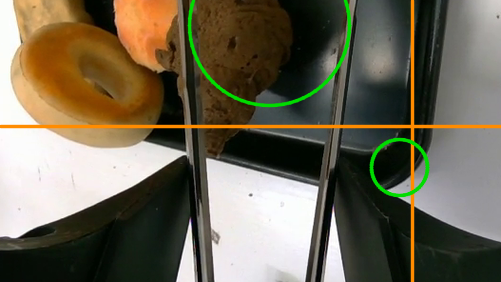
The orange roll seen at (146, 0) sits 13.8cm from the gripper's fingertips.
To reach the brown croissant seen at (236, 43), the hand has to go left.
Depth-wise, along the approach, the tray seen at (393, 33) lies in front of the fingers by 7.4cm.
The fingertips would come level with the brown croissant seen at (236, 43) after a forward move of 6.1cm.
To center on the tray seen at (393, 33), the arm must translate right.
